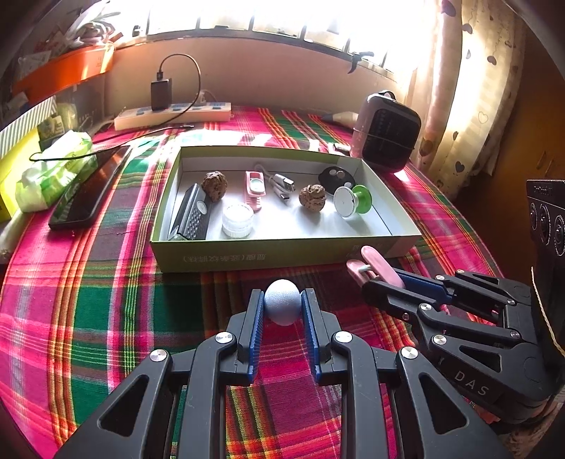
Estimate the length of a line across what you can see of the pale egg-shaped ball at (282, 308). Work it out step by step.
Actual size ~ 2.6 cm
Opposite edges: (280, 279), (284, 326)
Size in the image = sqrt((284 - 280)**2 + (326 - 279)**2) = 47 px
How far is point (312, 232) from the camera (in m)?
0.209
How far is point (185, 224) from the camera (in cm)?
14.7
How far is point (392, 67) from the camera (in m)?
0.477
